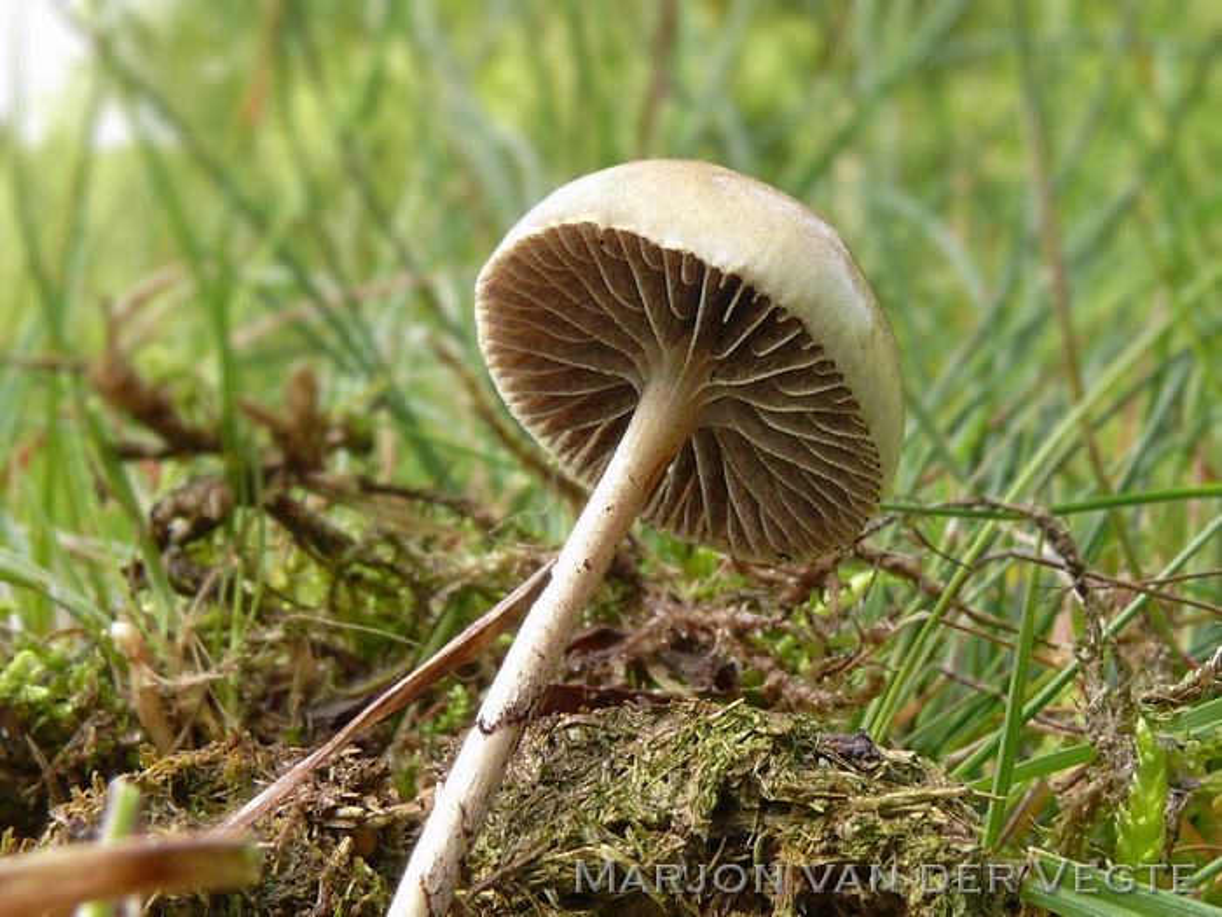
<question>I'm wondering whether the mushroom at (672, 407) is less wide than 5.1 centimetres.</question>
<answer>yes</answer>
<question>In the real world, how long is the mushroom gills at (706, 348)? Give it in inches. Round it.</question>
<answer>1 inch</answer>
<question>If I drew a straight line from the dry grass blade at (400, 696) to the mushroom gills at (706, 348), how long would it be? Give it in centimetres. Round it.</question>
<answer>3 centimetres</answer>
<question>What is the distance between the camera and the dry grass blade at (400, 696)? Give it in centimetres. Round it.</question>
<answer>10 centimetres</answer>
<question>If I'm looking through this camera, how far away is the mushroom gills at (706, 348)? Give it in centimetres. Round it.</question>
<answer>10 centimetres</answer>
